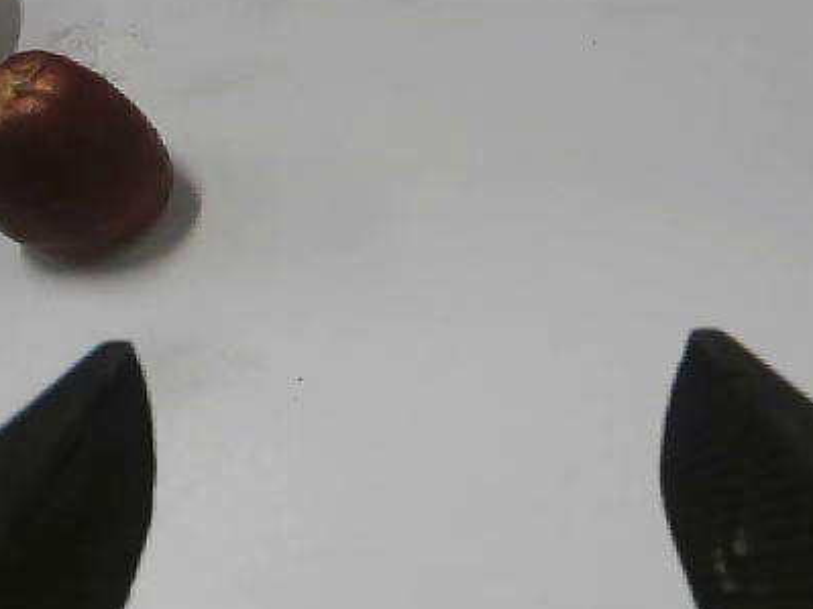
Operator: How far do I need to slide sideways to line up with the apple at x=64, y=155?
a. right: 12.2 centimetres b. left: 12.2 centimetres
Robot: b
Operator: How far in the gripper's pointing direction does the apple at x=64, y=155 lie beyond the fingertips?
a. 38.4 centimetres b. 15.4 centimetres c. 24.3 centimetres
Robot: c
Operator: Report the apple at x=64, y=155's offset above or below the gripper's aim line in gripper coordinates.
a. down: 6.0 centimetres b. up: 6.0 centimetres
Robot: a
